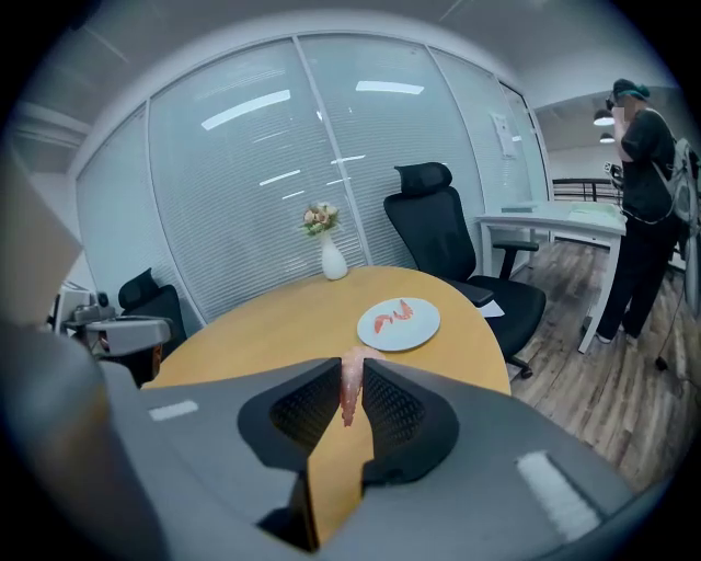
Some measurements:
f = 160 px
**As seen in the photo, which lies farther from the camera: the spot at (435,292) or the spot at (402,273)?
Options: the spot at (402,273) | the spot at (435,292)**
the spot at (402,273)

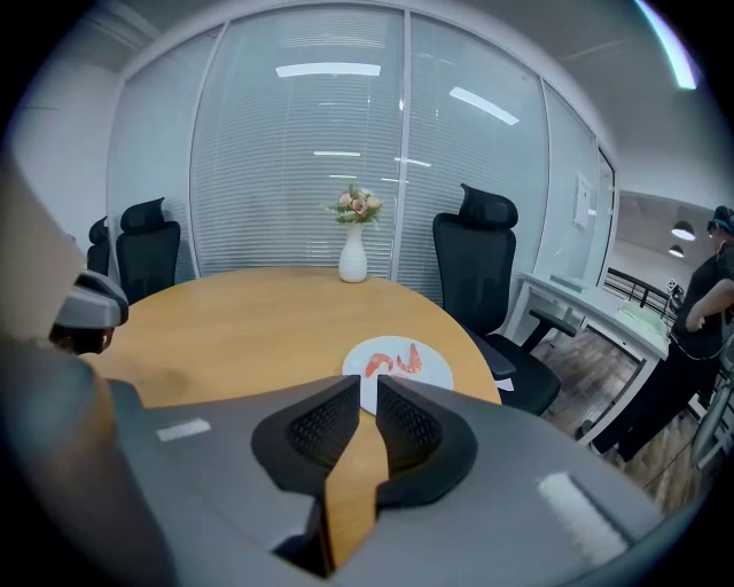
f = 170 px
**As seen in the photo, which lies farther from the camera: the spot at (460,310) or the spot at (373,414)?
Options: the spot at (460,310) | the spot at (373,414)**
the spot at (460,310)

